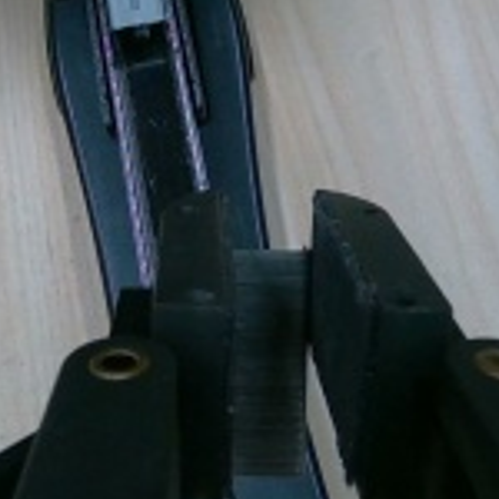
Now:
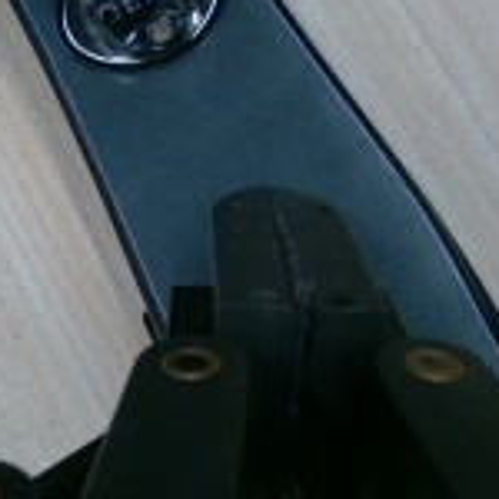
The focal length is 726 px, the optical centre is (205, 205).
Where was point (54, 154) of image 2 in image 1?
hidden
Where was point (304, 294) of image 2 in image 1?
on the gripper
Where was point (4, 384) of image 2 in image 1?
out of view
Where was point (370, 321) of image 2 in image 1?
on the gripper
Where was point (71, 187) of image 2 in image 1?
out of view
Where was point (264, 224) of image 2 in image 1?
on the gripper
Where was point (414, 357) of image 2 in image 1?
on the gripper
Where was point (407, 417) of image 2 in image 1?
on the gripper
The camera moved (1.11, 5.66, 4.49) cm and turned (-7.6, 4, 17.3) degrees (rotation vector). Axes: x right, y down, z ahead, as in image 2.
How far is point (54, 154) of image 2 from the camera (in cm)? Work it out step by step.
In image 1: hidden, so can't triangulate
Estimated depth ≈ 13.2 cm
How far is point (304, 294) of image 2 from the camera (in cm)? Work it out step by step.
In image 1: it moves with the camera, so can't triangulate
Estimated depth ≈ 7.6 cm
